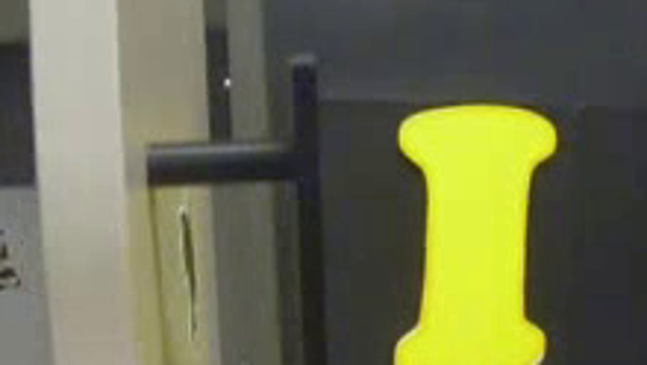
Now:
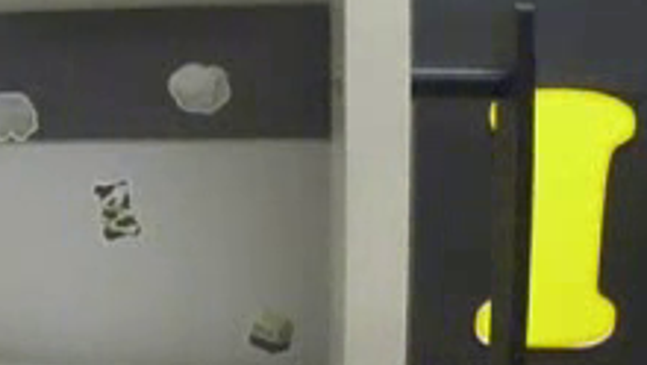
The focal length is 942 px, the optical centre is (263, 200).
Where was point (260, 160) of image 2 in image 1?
hidden
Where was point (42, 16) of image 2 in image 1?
out of view
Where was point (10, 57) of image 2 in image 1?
out of view
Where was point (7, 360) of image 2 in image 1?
out of view
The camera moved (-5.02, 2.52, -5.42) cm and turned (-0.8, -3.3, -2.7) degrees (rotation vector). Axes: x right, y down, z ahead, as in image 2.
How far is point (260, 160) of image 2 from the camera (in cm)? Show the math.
Same point in image 1: hidden, so can't triangulate
Depth by eye ≈ 75.8 cm
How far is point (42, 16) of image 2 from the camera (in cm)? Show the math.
Same point in image 1: out of view, so can't triangulate
Depth by eye ≈ 76.0 cm
